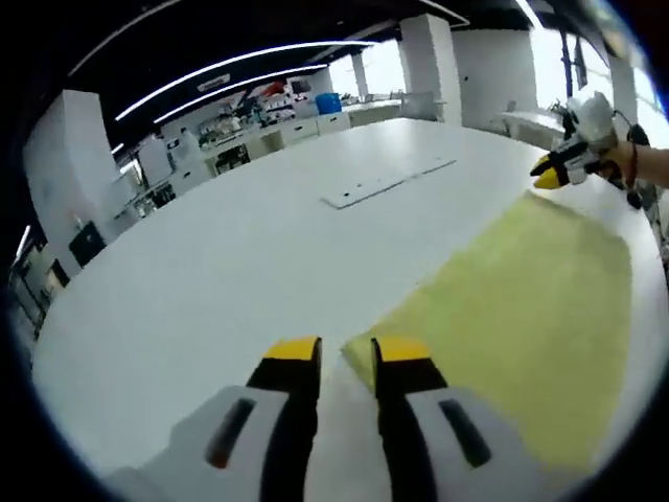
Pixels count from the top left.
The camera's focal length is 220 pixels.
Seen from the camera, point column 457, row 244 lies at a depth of 0.216 m.
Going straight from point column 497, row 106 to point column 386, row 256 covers 5.260 m.
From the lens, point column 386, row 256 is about 0.222 m away.
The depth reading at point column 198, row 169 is 1.633 m.
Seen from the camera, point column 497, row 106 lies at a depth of 3.128 m.
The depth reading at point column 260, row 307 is 0.195 m.
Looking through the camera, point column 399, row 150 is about 0.510 m away.
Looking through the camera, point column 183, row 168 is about 1.544 m away.
